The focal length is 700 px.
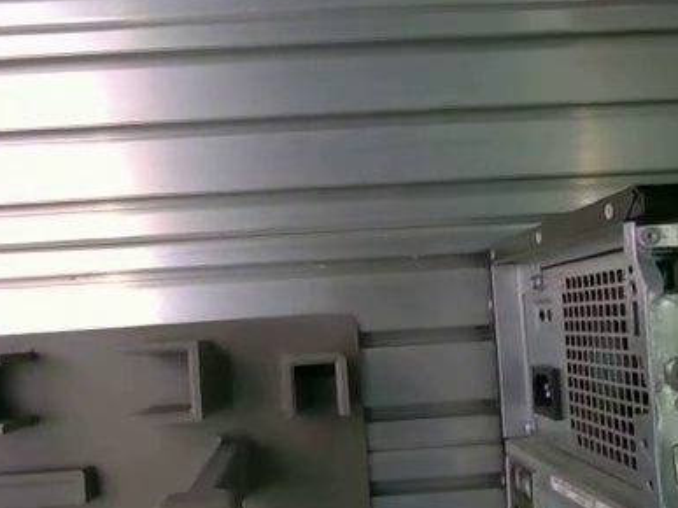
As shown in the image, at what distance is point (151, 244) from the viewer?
36.9cm

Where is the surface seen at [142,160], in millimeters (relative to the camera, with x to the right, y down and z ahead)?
(-105, -50, 374)

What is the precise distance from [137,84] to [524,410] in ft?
0.88

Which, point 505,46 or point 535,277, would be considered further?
point 505,46

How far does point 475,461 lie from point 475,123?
183mm

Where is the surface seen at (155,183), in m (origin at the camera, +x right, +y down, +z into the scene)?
(-0.099, -0.038, 0.373)

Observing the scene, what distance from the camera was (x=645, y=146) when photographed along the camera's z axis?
0.39 m

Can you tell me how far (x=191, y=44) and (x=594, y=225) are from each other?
24.3 centimetres

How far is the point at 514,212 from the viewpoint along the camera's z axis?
15.05 inches

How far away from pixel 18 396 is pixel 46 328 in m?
0.04

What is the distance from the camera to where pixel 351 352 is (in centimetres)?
36.5

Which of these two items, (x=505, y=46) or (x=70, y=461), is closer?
(x=70, y=461)

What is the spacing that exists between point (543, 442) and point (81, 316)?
0.806 feet

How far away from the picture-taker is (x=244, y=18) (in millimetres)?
385

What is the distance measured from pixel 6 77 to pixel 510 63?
0.900 feet

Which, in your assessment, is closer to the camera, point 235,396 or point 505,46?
point 235,396

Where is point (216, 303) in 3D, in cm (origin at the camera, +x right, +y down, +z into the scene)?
(-6.5, 2.7, 36.7)

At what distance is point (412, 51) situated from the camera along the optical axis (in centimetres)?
38.8

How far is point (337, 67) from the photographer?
0.39 meters

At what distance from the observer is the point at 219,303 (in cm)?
36.7

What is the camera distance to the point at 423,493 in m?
0.36
